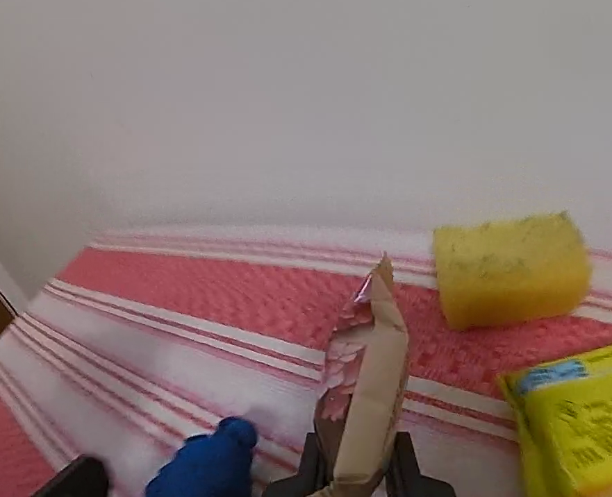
<question>Along the viewing direction, how far away is pixel (142,186), in centimeters? A rough figure will do. Just the number.</question>
<answer>44</answer>
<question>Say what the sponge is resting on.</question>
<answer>the striped cloth</answer>
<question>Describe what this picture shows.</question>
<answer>A gripper holds a crumpled tan and pink wrapper over a red and white striped cloth, with a yellow sponge, a blue object and a yellow-green packet nearby, against a plain pale wall.</answer>
<question>Tell me the distance from the viewpoint to pixel (469,64). [centimeters] A rough figure will do. Just the number.</question>
<answer>20</answer>
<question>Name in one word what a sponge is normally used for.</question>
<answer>cleaning</answer>
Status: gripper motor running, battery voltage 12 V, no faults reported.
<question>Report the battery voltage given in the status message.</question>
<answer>The battery voltage is 12 V.</answer>
<question>I'd like the distance from the camera to pixel (609,489). [centimeters] A rough figure will do. Just the number.</question>
<answer>9</answer>
